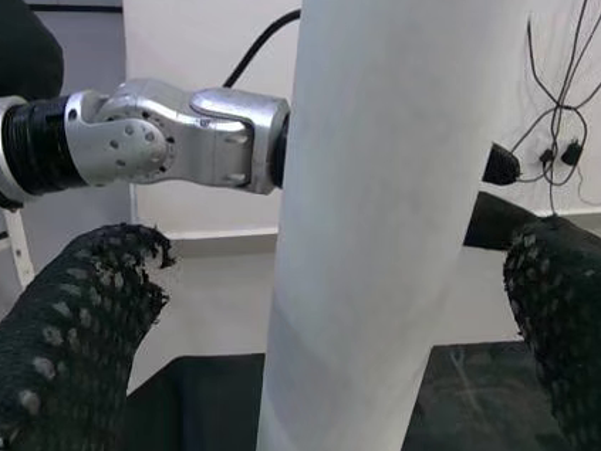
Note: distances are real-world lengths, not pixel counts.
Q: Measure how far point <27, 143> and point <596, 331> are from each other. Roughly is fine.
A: Approximately 32 cm
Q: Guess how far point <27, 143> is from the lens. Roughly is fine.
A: Approximately 32 cm
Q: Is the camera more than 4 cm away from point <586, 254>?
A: Yes
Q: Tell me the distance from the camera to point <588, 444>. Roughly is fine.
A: Approximately 8 cm
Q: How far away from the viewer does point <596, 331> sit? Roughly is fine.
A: Approximately 8 cm
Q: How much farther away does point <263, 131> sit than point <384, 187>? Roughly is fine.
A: Approximately 21 cm
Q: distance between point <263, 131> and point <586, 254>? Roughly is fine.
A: Approximately 24 cm
